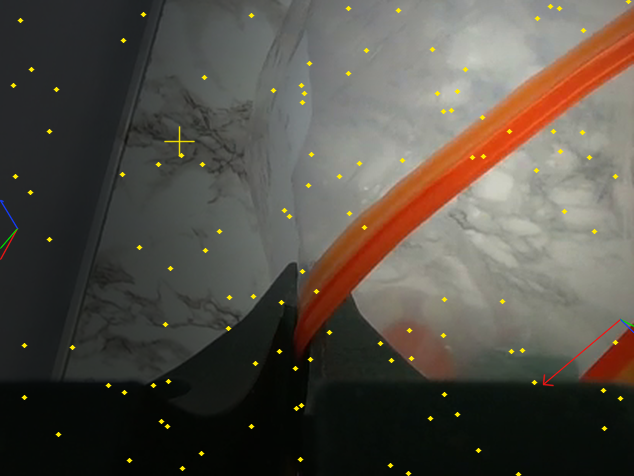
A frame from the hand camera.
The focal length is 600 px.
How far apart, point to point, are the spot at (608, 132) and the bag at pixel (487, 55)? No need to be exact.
94 millimetres
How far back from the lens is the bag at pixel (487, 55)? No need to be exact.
397 millimetres
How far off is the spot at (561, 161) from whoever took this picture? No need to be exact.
381 millimetres
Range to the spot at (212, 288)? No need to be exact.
455 millimetres
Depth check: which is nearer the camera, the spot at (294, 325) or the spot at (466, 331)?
The spot at (294, 325)
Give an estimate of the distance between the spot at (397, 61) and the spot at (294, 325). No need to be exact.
345 millimetres
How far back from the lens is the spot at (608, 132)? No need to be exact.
372 millimetres
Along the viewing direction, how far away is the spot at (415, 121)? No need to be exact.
409 millimetres
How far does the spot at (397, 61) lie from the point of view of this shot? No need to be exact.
413 millimetres
